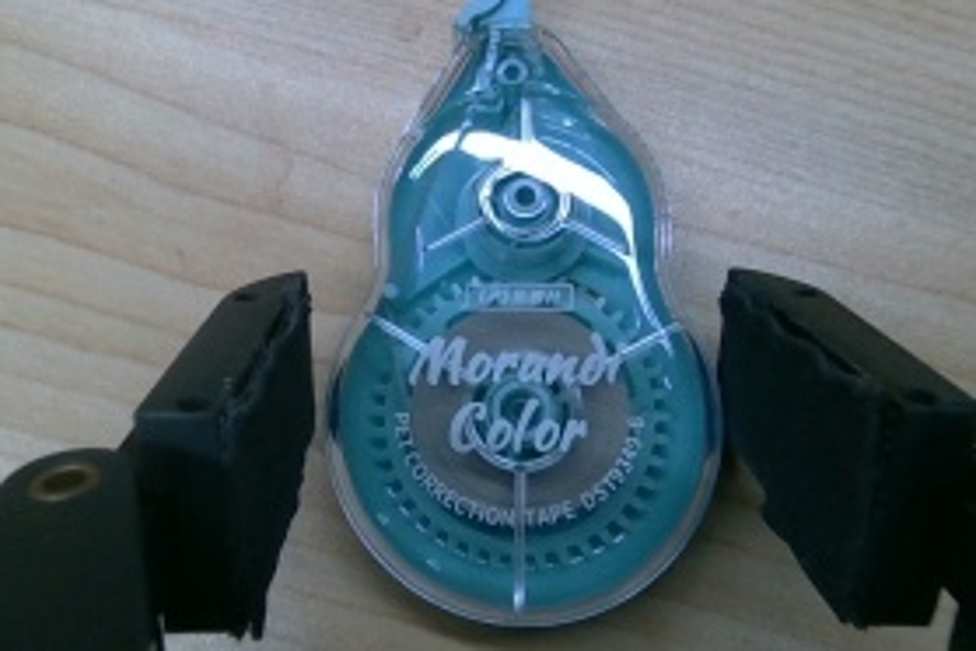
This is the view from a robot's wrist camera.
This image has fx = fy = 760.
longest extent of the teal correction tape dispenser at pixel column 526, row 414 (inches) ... 3
